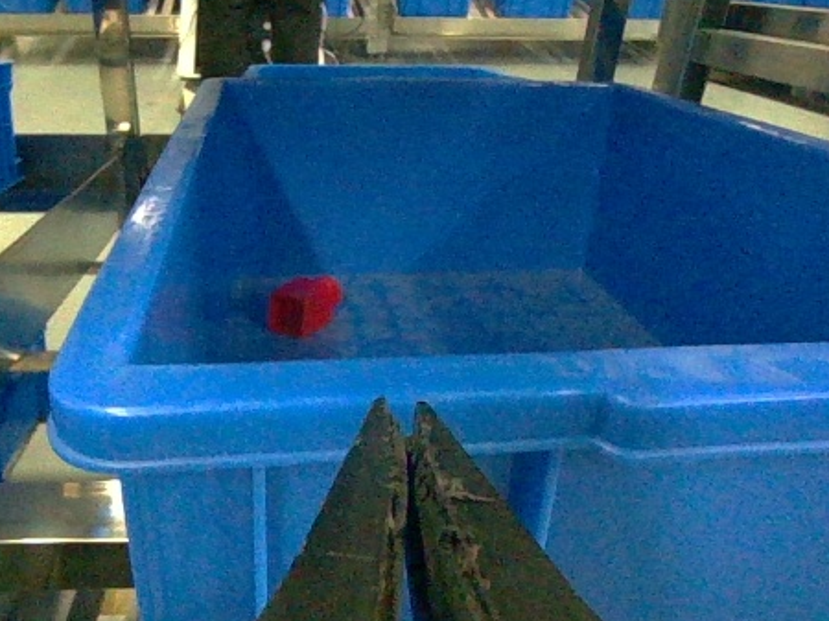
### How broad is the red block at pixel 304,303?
2 in

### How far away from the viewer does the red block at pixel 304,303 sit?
21 in

